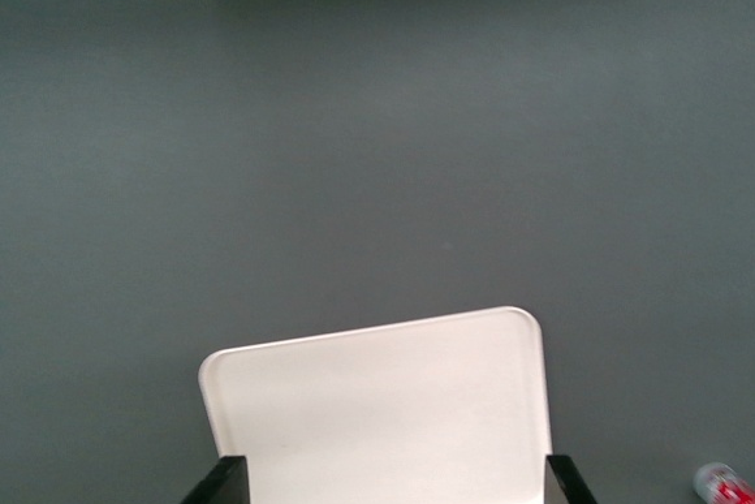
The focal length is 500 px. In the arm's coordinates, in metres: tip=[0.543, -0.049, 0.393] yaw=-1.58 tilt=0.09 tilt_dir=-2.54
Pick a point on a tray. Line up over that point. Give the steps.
Tray: pixel (378, 423)
Going straight down, the gripper lands at: (396, 268)
Error right in the picture ≈ -0.027 m
Error up in the picture ≈ -0.183 m
Picture right, in the arm's axes = (cos(yaw), sin(yaw)) = (cos(-1.58), sin(-1.58)) = (-0.009, -1.000)
Picture up, in the arm's axes = (-sin(yaw), cos(yaw)) = (1.000, -0.009)
Move = error right × picture right + error up × picture up = -0.027 × (-0.009, -1.000) + (-0.183) × (1.000, -0.009) = (-0.183, 0.029) m
New position = tip + move = (0.543, -0.049) + (-0.183, 0.029) = (0.360, -0.020) m
Distance to move = √((-0.183)² + 0.029²) = 0.185 m
Lined up before the move (within 0.02 m)? 0.185 ≥ 0.02, so no
